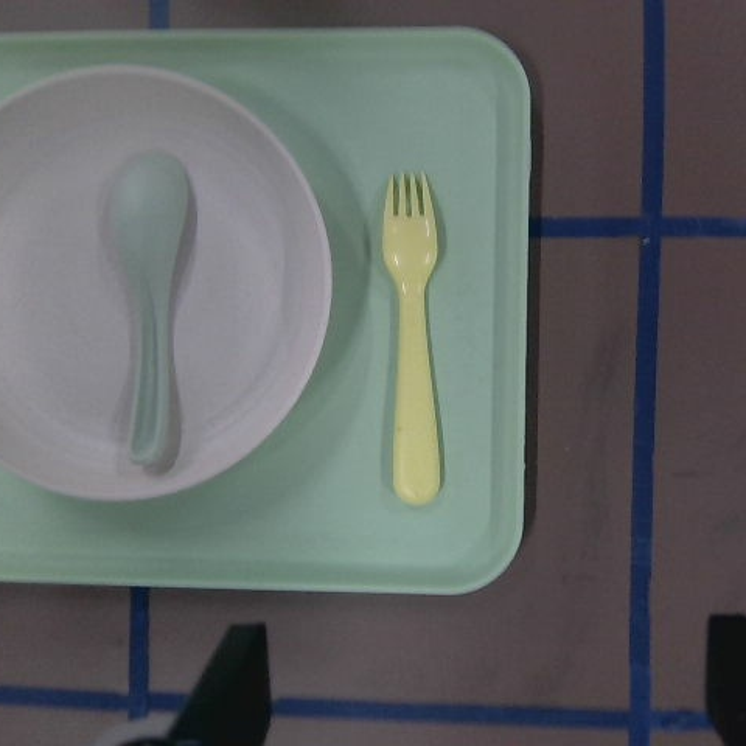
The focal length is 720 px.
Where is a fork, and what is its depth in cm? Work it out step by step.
Location: (411, 247)
Endpoints: (409, 174), (413, 504)
Apparent size = √((413 - 409)² + (504 - 174)²) = 330 px
Real size ≈ 15.6 cm
Distance from the camera = focal length · real size / apparent size = 720 · 15.6 / 330 = 34.0 cm
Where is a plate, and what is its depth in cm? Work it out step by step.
Location: (30, 314)
Endpoints: (129, 66), (129, 498)
Apparent size = 498 - 66 = 432 px
Real size ≈ 19.4 cm
Distance from the camera = focal length · real size / apparent size = 720 · 19.4 / 432 = 32.3 cm
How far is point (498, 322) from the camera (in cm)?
33.9
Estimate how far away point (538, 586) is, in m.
0.342
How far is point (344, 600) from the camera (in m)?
0.346
